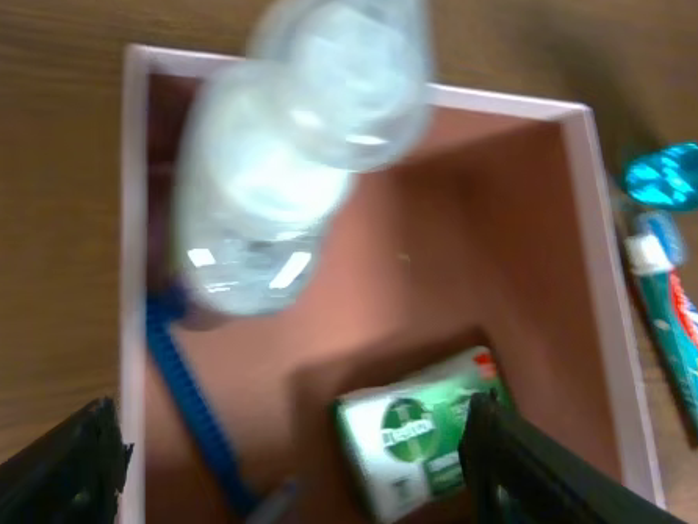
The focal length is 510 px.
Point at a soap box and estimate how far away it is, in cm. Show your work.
Location: (413, 446)
Edge pixels: (408, 379), (451, 492)
Span in the image = sqrt((451 - 408)^2 + (492 - 379)^2) = 121 px
Real span ≈ 5.3 cm
Distance from the camera = focal length * real span / span in the image = 510 * 5.3 / 121 = 22.3 cm
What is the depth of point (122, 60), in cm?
25.5
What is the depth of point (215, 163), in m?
0.129
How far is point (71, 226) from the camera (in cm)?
23.1
